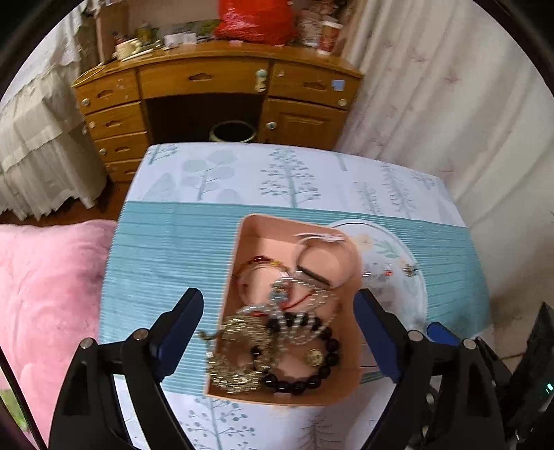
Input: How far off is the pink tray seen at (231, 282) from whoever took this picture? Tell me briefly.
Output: About 7.5 inches.
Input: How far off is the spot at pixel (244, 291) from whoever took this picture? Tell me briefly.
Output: About 8.6 inches.
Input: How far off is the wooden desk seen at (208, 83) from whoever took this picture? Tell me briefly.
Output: About 23.4 inches.
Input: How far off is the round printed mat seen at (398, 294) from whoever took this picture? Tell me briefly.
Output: About 9.6 inches.
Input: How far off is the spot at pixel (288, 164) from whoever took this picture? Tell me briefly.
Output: About 12.9 inches.
